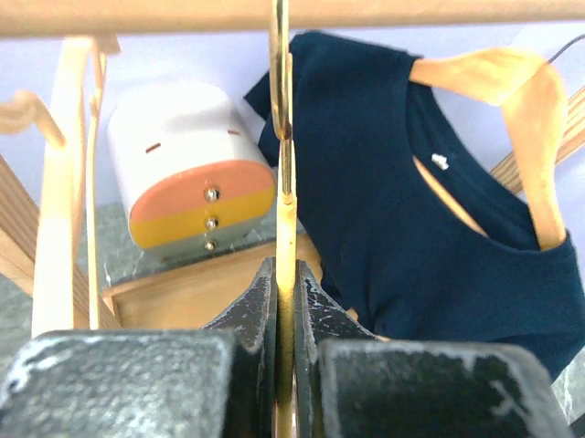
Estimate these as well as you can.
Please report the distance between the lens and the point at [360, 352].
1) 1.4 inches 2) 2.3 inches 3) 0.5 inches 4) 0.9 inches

1

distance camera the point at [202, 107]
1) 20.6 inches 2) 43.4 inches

1

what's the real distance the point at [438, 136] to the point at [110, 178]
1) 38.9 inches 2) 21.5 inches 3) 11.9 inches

2

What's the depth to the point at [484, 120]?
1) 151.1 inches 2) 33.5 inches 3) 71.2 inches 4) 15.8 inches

2

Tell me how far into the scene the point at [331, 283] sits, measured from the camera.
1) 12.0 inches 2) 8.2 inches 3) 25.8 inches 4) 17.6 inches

3

